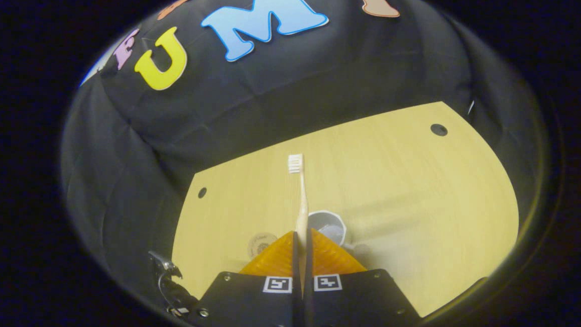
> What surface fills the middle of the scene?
A light wood-look tabletop
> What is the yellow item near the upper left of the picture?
It is a yellow letter U.
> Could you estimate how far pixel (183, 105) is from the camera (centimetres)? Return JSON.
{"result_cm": 52}
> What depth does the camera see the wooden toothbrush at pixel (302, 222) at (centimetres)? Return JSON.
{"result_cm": 15}
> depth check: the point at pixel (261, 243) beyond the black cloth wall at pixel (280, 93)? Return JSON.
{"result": false}
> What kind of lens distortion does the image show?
Fisheye, with dark rounded edges
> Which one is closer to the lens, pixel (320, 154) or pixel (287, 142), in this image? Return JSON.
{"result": "pixel (320, 154)"}
